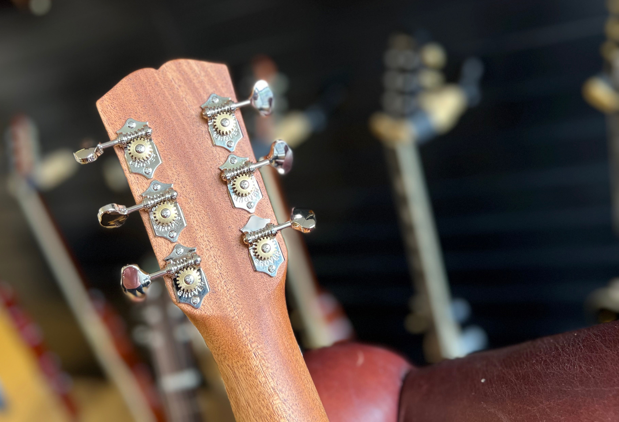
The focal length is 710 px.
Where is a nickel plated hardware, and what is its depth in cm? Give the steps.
Pixel: (174, 269)
Endpoints: (120, 280), (205, 275)
Size in the image = sqrt((205 - 120)**2 + (280 - 275)**2) = 85 px
Real size ~ 5.3 cm
Depth = focal length * real size / size in the image = 710 * 5.3 / 85 = 44.3 cm
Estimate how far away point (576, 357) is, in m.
0.412
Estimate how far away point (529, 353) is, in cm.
43.1
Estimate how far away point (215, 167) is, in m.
0.468
